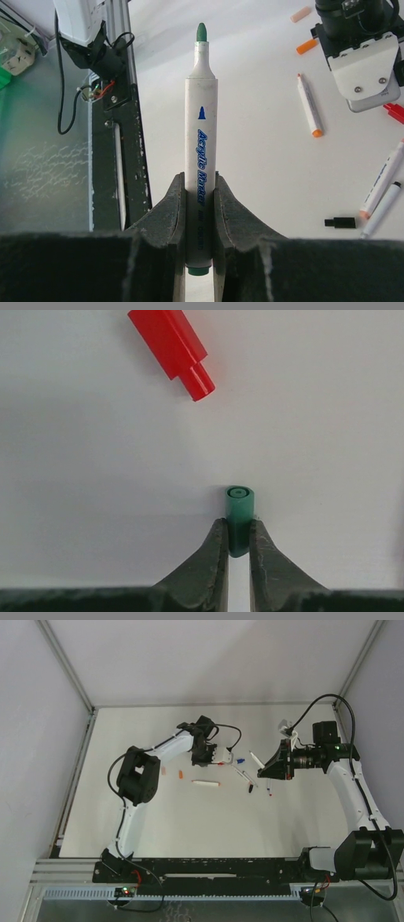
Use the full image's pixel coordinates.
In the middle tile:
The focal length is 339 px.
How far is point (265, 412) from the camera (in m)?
0.12
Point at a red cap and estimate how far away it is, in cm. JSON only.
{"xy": [170, 346], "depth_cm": 10.5}
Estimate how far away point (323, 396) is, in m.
0.12
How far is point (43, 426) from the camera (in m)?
0.14
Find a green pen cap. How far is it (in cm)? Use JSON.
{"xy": [239, 502], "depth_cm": 13.4}
